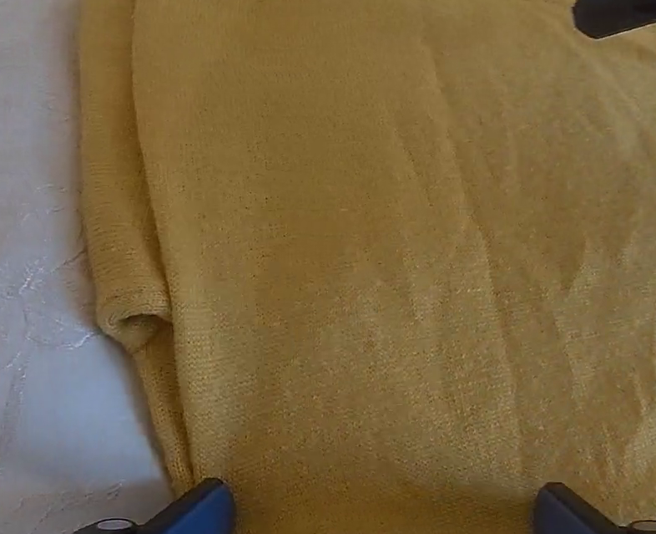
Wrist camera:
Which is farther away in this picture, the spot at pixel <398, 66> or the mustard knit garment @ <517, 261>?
the spot at pixel <398, 66>
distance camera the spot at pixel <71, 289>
14.7 centimetres
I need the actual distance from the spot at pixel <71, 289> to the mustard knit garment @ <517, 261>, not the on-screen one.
12.3 centimetres
